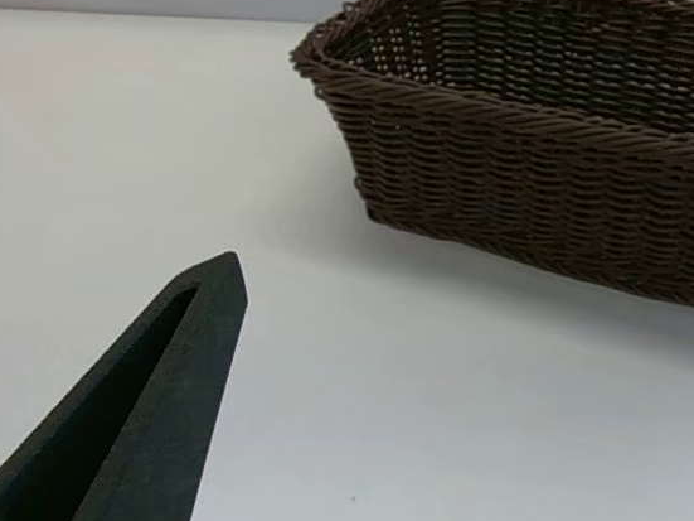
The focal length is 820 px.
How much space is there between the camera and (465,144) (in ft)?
1.271

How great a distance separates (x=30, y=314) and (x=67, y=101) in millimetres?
244

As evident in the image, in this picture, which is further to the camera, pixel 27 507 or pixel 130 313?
pixel 130 313

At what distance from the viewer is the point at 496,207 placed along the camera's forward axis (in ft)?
1.337

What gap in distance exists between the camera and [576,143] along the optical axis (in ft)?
1.141

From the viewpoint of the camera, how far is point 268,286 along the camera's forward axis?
42.9 cm

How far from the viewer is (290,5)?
730mm

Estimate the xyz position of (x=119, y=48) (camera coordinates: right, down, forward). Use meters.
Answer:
(-0.178, -0.169, 0.701)

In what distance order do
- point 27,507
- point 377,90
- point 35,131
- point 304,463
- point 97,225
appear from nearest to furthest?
point 27,507
point 304,463
point 377,90
point 97,225
point 35,131

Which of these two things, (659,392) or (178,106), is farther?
(178,106)

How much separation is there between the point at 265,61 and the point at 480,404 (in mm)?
403

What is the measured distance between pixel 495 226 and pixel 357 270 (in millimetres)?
77

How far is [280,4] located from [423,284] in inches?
15.59

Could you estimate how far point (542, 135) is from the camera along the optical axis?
1.166 ft

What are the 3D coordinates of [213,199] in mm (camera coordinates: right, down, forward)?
(-76, -35, 502)

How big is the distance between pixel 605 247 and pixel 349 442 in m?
0.158

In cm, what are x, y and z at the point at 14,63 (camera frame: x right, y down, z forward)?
(-25.0, -15.0, 68.2)

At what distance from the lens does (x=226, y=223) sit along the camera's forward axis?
48.0cm

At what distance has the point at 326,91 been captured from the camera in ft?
1.341

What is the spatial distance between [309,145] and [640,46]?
22.1 centimetres

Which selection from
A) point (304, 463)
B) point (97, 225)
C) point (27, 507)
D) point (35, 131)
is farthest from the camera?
point (35, 131)

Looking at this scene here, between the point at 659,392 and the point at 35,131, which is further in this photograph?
the point at 35,131

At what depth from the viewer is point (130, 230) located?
0.481 meters
